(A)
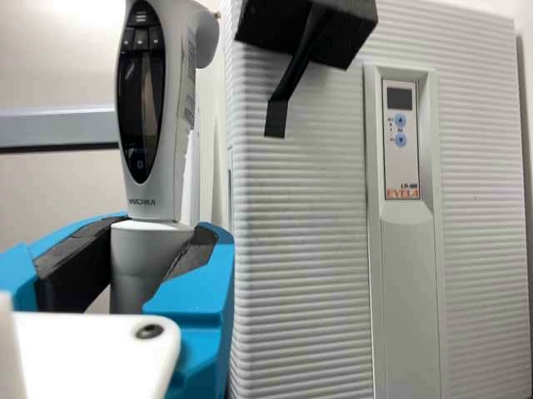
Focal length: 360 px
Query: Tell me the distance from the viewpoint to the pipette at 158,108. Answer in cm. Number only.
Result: 11.3
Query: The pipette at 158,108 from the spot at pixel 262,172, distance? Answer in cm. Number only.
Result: 21.2
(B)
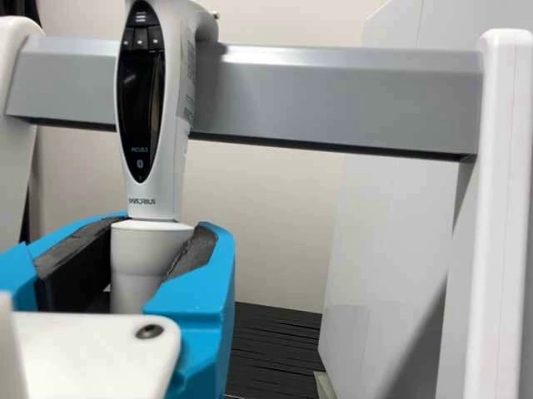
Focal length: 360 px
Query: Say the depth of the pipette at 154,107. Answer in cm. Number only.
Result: 11.9
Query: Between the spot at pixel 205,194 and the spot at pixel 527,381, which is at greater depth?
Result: spot at pixel 205,194
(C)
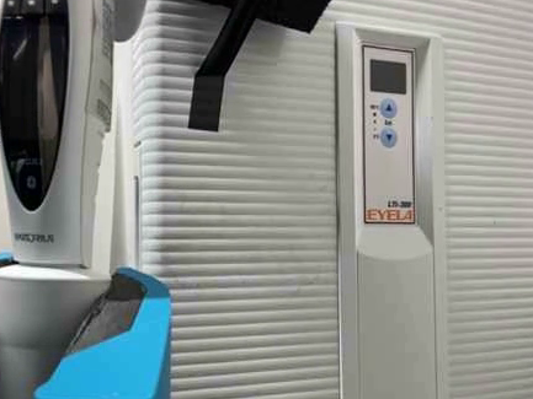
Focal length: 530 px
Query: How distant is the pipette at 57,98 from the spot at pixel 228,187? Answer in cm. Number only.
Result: 22.3
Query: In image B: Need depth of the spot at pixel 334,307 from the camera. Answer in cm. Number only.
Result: 44.8
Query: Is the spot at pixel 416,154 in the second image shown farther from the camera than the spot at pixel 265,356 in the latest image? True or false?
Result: False
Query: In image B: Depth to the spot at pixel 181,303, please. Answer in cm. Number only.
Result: 7.6
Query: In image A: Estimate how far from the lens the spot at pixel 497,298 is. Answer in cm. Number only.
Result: 38.5
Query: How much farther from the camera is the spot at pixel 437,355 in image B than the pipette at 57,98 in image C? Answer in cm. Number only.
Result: 13.0
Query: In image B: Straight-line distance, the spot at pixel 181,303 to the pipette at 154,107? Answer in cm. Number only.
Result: 6.9
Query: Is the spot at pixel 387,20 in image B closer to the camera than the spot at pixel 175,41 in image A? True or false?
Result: False
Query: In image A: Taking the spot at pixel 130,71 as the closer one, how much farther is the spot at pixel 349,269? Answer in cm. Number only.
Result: 23.1
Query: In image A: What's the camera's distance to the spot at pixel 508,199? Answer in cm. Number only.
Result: 39.7
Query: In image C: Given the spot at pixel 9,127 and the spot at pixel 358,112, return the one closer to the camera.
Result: spot at pixel 9,127
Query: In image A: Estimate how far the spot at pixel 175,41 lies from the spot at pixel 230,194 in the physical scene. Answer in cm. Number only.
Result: 23.3
